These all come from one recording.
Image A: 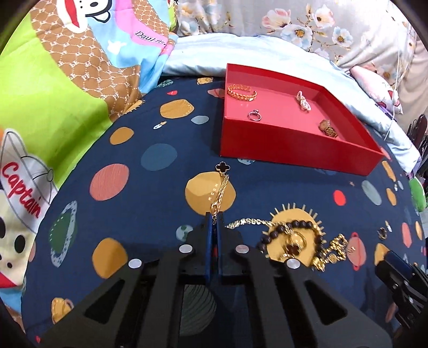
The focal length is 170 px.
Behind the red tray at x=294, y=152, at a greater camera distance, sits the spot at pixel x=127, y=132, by 4.0 cm.
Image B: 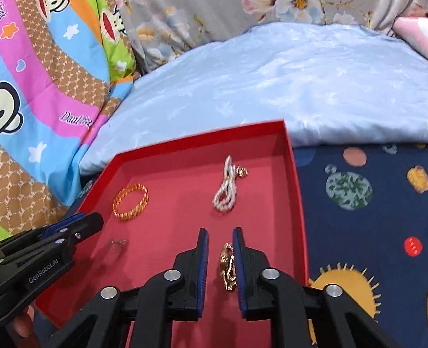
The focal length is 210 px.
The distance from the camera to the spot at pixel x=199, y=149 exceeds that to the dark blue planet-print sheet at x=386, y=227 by 12.5 cm.
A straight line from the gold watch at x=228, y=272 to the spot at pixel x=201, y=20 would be 102.2 cm long.
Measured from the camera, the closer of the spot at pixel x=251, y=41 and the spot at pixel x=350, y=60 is the spot at pixel x=350, y=60.
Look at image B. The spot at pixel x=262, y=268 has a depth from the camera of 7.8 cm.
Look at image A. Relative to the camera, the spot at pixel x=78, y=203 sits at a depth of 12.7 cm.
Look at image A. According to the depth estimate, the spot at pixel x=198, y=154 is 18.0 cm from the camera.
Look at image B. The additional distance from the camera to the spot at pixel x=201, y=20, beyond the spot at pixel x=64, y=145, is 40.0 cm.
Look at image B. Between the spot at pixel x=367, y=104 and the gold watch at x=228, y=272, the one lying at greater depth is the spot at pixel x=367, y=104.
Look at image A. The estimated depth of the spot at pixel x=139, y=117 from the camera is 22.5 cm.
